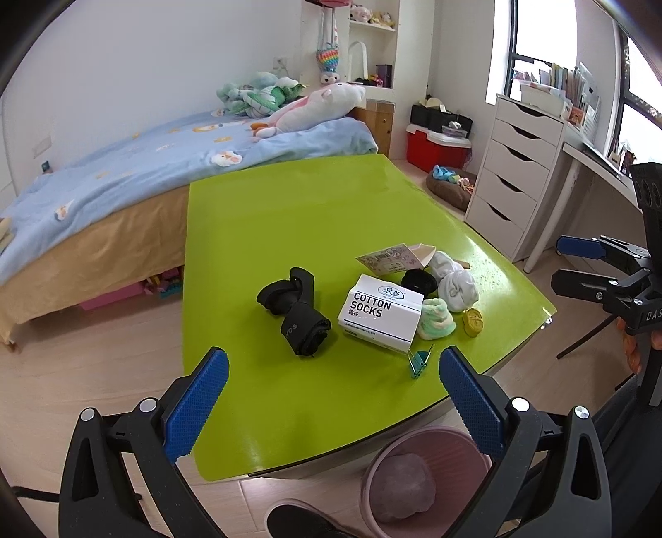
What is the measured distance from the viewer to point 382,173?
1.772ft

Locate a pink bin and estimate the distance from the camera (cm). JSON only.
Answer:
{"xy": [422, 480], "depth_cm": 38.1}

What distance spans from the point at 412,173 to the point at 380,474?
170.5 centimetres

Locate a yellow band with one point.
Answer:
(474, 323)

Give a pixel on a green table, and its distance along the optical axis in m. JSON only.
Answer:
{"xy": [290, 215], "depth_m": 0.386}

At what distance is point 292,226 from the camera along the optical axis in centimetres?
36.4

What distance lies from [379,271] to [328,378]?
0.439 ft

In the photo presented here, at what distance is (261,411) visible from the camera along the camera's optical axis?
180 millimetres

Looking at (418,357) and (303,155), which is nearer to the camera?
(418,357)

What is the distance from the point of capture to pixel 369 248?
33.4cm

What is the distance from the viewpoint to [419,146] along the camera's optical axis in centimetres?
156.7

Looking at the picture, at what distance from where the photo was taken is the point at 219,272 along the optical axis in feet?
0.955

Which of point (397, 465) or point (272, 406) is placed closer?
point (272, 406)

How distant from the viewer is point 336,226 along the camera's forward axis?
1.211 ft

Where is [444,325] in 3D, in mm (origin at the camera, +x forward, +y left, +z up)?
(224, -105, -43)

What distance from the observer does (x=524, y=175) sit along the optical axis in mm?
746

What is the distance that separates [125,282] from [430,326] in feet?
2.627

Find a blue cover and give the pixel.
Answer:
(124, 174)

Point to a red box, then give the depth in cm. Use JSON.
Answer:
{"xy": [435, 149], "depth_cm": 145.3}

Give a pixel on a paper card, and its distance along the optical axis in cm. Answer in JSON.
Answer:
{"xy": [389, 259], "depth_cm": 25.6}

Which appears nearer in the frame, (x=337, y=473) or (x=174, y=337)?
(x=337, y=473)

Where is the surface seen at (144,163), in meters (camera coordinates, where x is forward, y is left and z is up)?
(0.614, 0.641, 0.396)

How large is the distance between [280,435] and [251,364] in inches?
2.73
